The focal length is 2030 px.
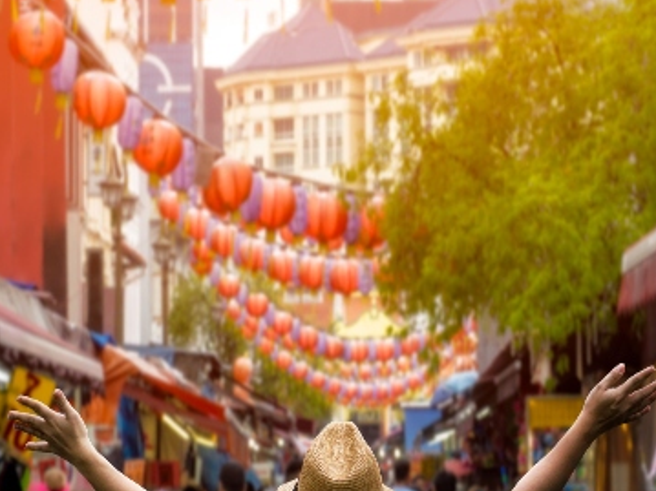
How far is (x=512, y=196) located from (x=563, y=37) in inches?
84.7

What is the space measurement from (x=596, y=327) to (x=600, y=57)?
2.95 m

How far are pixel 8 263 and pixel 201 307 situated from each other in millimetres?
39574

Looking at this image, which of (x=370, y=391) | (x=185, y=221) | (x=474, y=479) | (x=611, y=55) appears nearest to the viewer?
(x=611, y=55)

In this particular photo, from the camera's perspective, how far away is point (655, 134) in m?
19.2

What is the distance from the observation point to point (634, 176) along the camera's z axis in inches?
791

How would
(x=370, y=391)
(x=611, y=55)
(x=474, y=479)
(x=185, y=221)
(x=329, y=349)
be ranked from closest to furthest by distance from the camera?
(x=611, y=55) → (x=185, y=221) → (x=474, y=479) → (x=329, y=349) → (x=370, y=391)

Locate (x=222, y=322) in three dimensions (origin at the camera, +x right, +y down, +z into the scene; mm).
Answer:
(-3316, 2401, 63556)

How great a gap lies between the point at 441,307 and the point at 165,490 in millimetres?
4173

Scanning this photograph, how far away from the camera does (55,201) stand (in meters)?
28.8

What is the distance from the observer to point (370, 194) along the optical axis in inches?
1019

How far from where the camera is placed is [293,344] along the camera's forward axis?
51.1 meters

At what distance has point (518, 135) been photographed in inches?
955

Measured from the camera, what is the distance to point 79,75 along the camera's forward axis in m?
21.9

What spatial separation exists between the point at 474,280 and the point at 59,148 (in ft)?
27.7

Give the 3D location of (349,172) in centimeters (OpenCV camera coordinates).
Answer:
(28, -92, 2582)

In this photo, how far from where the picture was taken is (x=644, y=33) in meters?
19.6

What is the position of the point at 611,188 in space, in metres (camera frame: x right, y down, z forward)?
(2.90, -0.58, 20.93)

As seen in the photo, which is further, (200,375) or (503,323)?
(200,375)

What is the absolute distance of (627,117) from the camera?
19644 millimetres

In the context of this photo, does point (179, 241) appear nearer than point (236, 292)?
No

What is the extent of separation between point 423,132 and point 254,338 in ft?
85.9

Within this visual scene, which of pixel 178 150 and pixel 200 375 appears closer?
pixel 178 150
